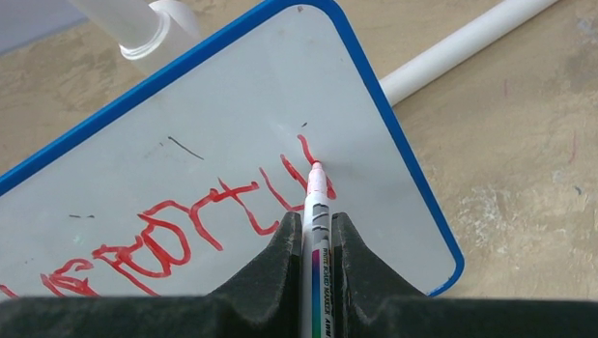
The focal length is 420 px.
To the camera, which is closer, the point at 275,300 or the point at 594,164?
the point at 275,300

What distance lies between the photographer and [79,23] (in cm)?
64.7

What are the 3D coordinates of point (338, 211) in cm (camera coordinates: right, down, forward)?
(2.1, 2.2, 21.6)

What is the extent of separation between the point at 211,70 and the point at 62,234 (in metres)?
0.102

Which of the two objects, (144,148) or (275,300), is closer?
(275,300)

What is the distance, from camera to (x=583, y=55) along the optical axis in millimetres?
325

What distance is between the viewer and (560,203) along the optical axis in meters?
0.285

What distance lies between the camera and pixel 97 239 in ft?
0.651

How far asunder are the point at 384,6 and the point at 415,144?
167mm

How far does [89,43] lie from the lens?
0.597 metres

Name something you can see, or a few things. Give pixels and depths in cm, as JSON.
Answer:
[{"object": "white marker", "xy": [315, 260], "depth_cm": 12.1}]

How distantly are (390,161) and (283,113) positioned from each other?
0.199ft

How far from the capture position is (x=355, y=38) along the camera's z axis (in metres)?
0.174

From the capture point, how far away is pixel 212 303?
3.9 centimetres

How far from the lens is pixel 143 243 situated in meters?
0.204

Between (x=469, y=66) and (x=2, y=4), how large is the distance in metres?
0.671

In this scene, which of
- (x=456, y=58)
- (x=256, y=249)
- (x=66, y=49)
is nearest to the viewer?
(x=256, y=249)

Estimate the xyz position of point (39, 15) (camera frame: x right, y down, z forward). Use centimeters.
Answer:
(-39.7, -23.4, 66.5)
